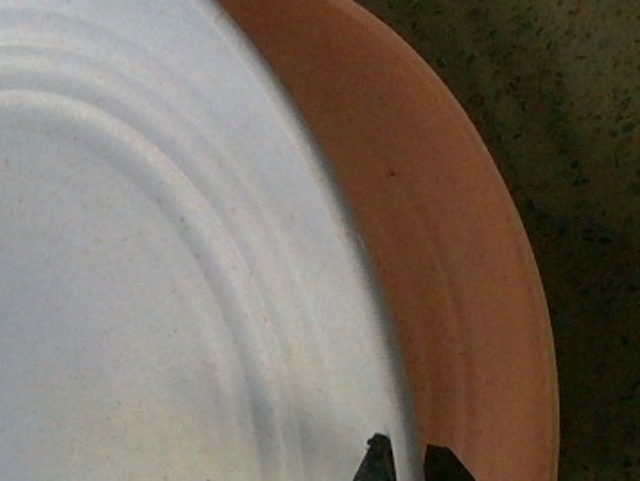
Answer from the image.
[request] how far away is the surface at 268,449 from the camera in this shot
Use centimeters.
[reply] Its depth is about 11.7cm.
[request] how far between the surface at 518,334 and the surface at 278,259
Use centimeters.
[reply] I get 5.8cm.
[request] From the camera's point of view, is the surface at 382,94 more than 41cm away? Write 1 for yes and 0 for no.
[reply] 0
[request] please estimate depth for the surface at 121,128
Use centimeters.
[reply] Depth: 13.5cm.
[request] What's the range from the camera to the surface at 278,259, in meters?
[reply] It's 0.115m away.
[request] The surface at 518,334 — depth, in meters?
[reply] Depth: 0.144m.
